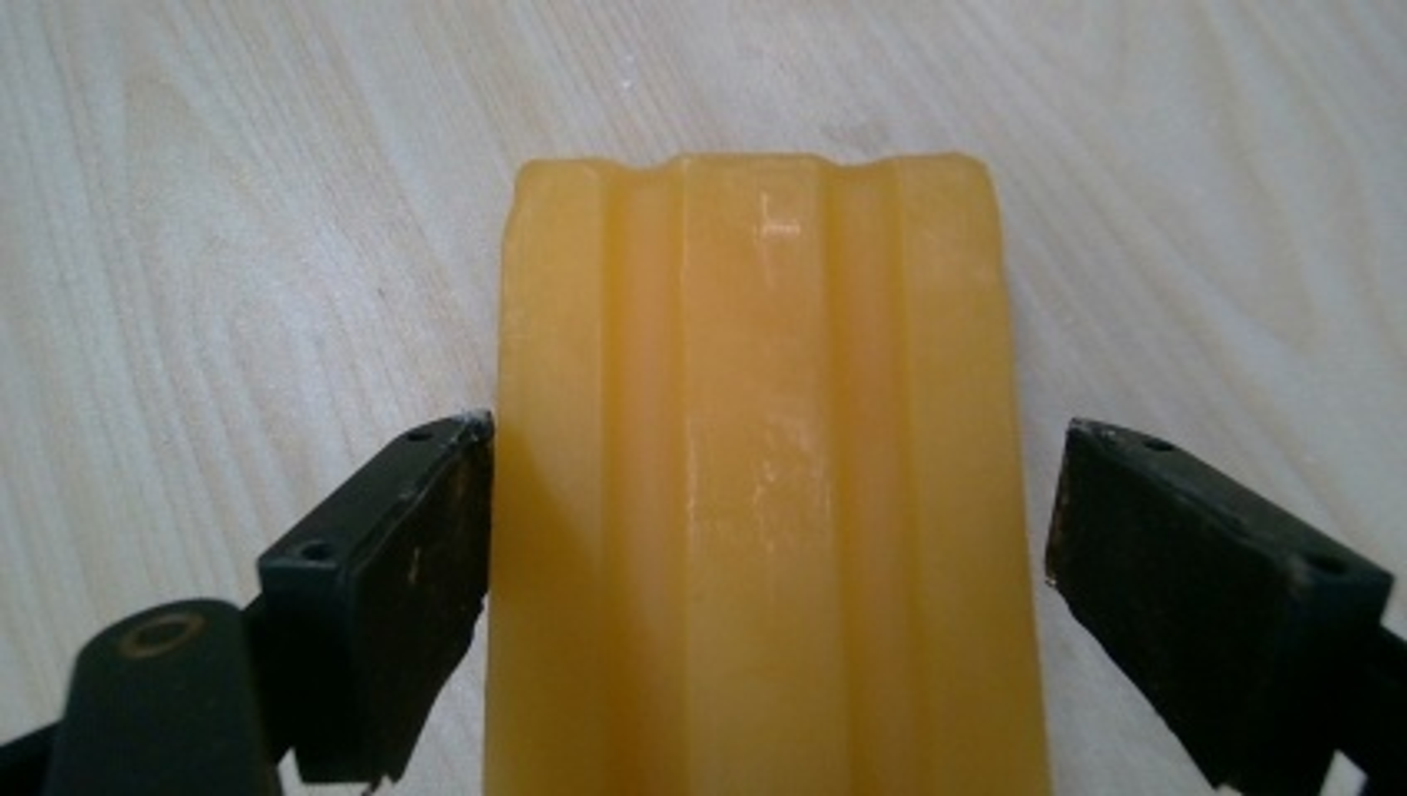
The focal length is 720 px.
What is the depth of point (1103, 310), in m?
0.132
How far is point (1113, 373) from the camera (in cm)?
13.0
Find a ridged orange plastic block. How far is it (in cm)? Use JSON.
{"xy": [754, 499], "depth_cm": 8.0}
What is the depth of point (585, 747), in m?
0.077
